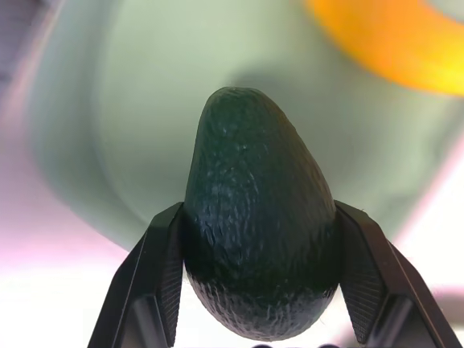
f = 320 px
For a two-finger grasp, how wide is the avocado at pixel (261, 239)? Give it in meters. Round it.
Somewhere near 0.05 m.
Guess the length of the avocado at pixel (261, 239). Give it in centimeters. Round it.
Roughly 9 cm.
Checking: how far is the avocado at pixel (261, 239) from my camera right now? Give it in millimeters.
That's 94 mm.
